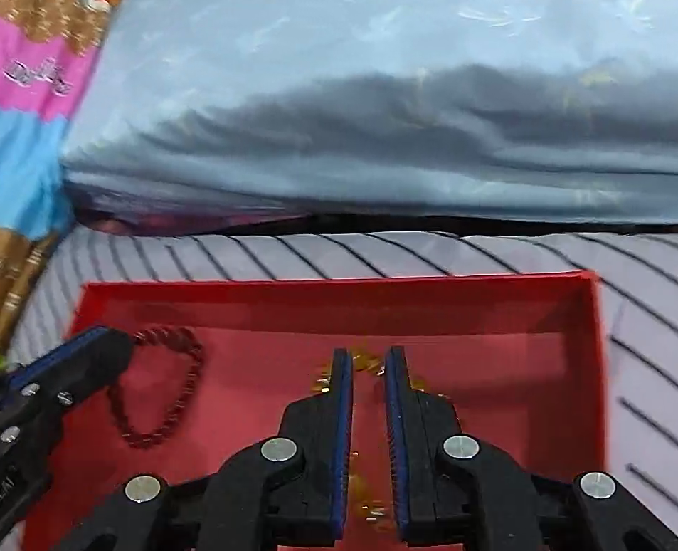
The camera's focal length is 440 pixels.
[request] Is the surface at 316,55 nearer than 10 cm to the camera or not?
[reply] No
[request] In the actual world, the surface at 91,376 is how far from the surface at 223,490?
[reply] About 10.0 cm.
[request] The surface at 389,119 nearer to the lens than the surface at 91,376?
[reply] No
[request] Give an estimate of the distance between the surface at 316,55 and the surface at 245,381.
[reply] About 19.8 cm apart.
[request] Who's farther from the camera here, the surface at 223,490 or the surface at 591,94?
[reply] The surface at 591,94 is the farther one.
